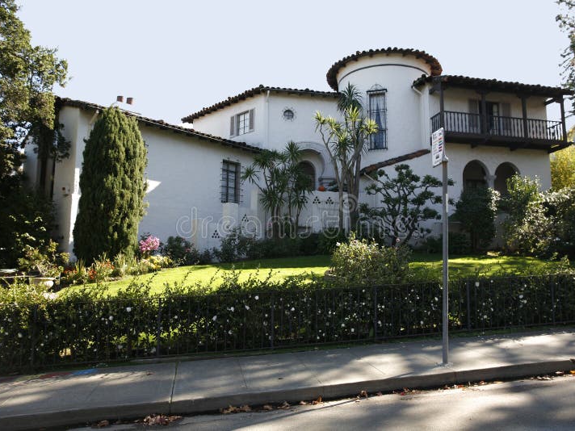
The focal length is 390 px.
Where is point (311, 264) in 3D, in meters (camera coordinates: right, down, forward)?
(0.79, 1.61, 12.89)

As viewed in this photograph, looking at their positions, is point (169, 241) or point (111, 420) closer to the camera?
point (111, 420)

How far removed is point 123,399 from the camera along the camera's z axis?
4403 millimetres

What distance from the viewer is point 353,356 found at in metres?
5.89

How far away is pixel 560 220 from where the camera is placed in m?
14.7

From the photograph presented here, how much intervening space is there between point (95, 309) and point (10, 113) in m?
9.79

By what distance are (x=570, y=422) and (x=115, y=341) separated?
5.71 meters

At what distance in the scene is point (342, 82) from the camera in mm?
20910

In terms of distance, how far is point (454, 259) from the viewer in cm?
1412

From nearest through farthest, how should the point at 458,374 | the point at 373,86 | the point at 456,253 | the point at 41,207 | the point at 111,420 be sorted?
the point at 111,420, the point at 458,374, the point at 41,207, the point at 456,253, the point at 373,86

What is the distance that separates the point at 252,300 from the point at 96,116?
10.5 metres

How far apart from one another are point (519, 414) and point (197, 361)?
4134 mm

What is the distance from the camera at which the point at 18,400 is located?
14.7 ft

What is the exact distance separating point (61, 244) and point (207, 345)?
9376 millimetres

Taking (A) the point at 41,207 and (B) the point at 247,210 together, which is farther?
(B) the point at 247,210

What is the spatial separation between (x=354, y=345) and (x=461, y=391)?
6.52 feet

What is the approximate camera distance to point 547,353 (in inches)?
226

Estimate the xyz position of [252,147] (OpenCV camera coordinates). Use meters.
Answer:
(-1.59, -3.11, 17.91)

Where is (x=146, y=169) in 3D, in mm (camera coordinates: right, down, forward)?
(-5218, -1724, 14694)

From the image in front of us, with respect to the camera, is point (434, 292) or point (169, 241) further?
point (169, 241)

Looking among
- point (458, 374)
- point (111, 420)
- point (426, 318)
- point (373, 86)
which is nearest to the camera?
point (111, 420)

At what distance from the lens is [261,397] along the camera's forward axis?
4.53 metres

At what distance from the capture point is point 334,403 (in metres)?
4.52
